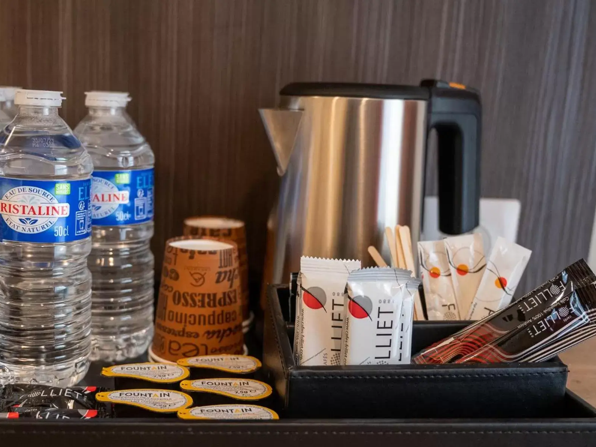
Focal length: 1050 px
- far object the small black compartment tray at x=405, y=380 vs the kettle black lid: the kettle black lid
- the clear water bottle at x=37, y=248 depth (from camera): 80.9 cm
- the stainless steel electric kettle z distance from camera: 80.0 cm
- width (the stainless steel electric kettle): 18.1 cm
- real length of the wrapped sugar stick at x=510, y=315: 13.4 cm
- the paper coffee cup at x=198, y=300 - width: 6.3 cm
- range the paper coffee cup at x=198, y=300 to the wrapped sugar stick at x=510, y=315: 23.3 cm
- depth to the paper coffee cup at x=198, y=300: 80.2 cm
